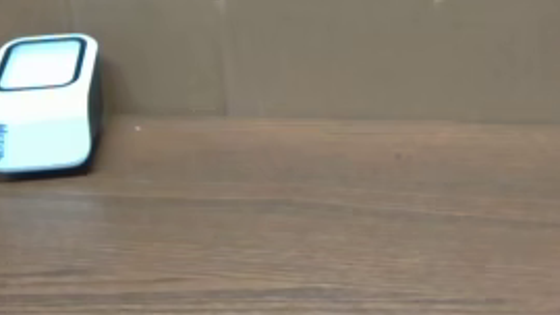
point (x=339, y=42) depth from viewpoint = 24.0 in
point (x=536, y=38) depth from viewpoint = 22.7 in
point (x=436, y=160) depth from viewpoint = 21.8 in
